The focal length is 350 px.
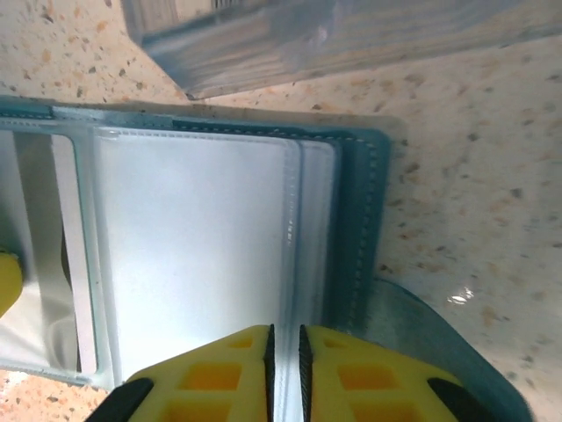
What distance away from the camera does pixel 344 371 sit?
6.8 centimetres

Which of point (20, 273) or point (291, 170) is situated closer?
point (291, 170)

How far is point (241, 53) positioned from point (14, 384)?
16.6 cm

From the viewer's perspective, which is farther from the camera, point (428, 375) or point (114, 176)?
point (114, 176)

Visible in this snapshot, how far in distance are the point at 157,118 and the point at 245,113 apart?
2.6 centimetres

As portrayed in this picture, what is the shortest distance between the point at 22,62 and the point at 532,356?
173 mm

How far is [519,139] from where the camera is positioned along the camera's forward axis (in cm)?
8.1

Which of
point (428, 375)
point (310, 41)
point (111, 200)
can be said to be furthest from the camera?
point (111, 200)

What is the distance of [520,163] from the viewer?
0.271 ft

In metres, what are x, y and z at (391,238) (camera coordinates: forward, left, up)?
(0.094, -0.030, -0.007)

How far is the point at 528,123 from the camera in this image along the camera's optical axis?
0.263 feet

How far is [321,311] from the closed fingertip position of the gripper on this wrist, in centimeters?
1.6

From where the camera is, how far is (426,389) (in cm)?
5.9

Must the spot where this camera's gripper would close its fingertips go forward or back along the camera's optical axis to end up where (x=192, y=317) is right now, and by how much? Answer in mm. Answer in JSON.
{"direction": "forward", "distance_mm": 20}

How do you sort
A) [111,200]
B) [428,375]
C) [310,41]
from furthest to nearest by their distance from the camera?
1. [111,200]
2. [310,41]
3. [428,375]

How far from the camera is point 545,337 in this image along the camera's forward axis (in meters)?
0.092

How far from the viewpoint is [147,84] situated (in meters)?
0.098

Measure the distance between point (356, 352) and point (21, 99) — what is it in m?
0.124

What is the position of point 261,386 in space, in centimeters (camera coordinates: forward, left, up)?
(6.3, 0.4, -3.2)

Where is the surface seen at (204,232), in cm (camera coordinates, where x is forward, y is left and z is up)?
(10.4, 2.4, -0.5)

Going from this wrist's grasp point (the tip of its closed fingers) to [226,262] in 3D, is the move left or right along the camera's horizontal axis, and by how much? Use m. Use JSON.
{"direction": "left", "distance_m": 0.019}

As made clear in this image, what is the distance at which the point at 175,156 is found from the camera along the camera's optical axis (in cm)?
10.0

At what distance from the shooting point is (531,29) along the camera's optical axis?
0.075 m

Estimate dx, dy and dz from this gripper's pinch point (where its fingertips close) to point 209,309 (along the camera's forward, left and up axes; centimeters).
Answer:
(1.8, 2.5, 0.4)

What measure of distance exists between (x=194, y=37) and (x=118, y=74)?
0.085 ft

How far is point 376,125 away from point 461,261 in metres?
0.043
